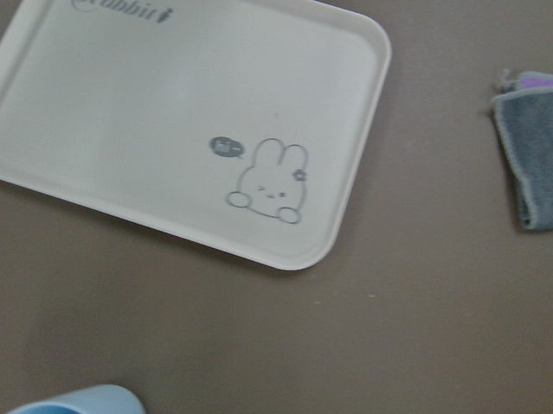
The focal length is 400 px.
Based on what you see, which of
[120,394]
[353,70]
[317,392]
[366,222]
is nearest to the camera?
[120,394]

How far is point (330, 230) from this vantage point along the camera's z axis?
30.5 cm

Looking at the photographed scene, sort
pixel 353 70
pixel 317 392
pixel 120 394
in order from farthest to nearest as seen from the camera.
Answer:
pixel 353 70
pixel 317 392
pixel 120 394

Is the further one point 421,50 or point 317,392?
point 421,50

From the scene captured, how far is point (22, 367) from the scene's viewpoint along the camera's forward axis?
289mm

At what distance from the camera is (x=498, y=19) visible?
13.79 inches

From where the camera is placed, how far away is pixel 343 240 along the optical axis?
31.1 centimetres

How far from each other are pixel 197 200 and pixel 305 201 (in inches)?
3.32

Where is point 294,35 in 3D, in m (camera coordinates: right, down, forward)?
(0.016, -0.147, 0.343)

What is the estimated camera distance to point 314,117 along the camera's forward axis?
32.8cm

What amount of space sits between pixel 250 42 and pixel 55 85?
16.6 cm

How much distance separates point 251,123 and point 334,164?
7.6 centimetres

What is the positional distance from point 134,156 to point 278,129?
117 mm

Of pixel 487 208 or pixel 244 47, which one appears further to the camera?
pixel 244 47

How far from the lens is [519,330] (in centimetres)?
30.1

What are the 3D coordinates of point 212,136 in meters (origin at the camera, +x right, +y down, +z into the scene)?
(-0.052, -0.057, 0.324)

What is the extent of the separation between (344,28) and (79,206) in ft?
0.867

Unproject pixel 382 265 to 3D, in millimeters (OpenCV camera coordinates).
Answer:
(82, 45, 308)

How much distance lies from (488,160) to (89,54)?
343mm

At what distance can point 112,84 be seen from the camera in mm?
331

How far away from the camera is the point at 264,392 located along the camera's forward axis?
0.949 feet

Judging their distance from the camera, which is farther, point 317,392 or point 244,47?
point 244,47

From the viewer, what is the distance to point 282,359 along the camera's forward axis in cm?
29.4
